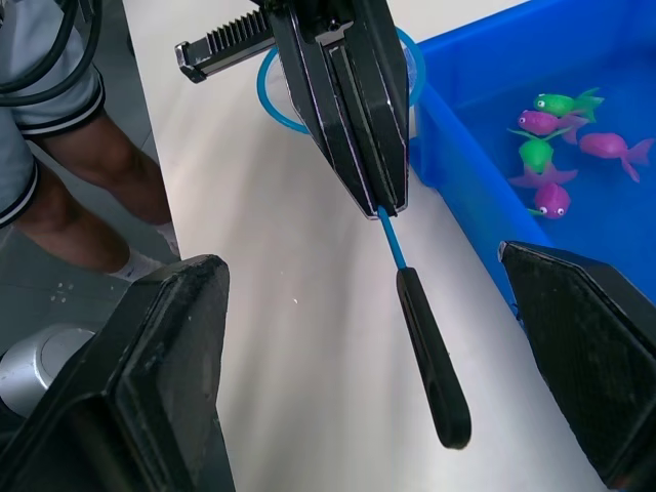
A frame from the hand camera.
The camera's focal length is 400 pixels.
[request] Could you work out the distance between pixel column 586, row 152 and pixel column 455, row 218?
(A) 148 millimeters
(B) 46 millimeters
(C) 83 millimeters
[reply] C
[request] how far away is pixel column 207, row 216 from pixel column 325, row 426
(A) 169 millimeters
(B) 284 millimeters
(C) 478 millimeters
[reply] A
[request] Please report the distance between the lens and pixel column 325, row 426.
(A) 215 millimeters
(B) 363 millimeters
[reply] A
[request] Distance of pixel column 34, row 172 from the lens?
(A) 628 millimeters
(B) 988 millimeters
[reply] A
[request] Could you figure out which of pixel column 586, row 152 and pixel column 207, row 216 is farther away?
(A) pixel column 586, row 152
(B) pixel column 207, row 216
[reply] B
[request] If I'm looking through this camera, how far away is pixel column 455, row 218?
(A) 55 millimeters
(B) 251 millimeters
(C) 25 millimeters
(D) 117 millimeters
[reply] B
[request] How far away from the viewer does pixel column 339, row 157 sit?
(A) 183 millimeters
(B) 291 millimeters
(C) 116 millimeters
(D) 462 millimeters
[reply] C
